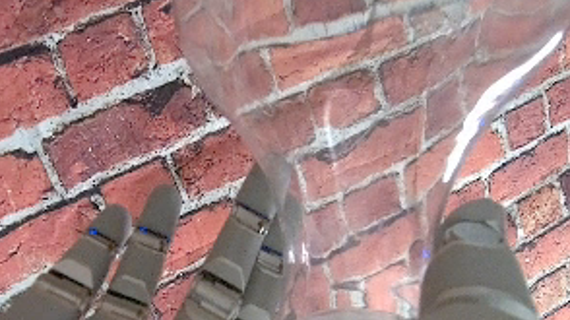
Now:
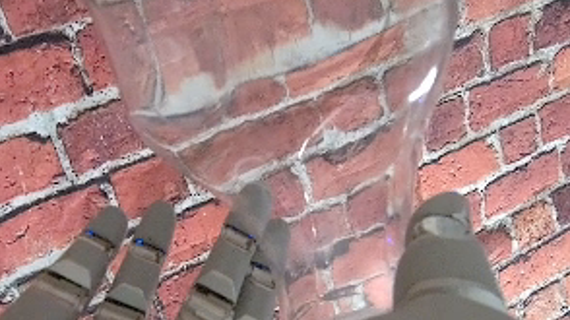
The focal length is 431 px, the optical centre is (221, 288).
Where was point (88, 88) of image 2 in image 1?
[72, 99]
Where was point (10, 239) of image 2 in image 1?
[3, 258]
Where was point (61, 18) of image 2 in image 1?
[40, 29]
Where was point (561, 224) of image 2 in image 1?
[568, 208]
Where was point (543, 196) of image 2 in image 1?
[551, 181]
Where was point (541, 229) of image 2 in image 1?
[548, 215]
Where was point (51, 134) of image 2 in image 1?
[37, 150]
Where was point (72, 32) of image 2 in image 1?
[53, 42]
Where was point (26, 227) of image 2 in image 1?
[18, 245]
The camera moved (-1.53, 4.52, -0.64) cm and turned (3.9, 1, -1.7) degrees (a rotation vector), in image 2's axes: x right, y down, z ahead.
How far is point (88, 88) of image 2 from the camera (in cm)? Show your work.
Match in image 1: (72, 99)
Lens distortion: small, but non-square pixels can throw off triangulation
Estimated depth ~ 48.2 cm
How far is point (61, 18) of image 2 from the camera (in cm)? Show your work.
Match in image 1: (40, 29)
Lens distortion: small, but non-square pixels can throw off triangulation
Estimated depth ~ 45.2 cm
